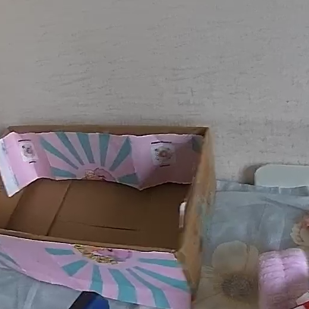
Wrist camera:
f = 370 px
1. How far back from the lens is the spot at pixel [1, 116]?
0.531 m
2. i need the depth for the spot at pixel [199, 264]
0.379 m
3. What's farther from the viewpoint: the spot at pixel [122, 237] or the spot at pixel [155, 283]?
the spot at pixel [122, 237]
4. Compute the depth of the spot at pixel [208, 80] in camera coordinates.
0.383 m
5. I'd like to know the distance between the spot at pixel [29, 31] and the spot at pixel [208, 80].
0.226 m
6. In the actual world, the spot at pixel [66, 289] is how far from the spot at pixel [1, 116]?
0.277 m
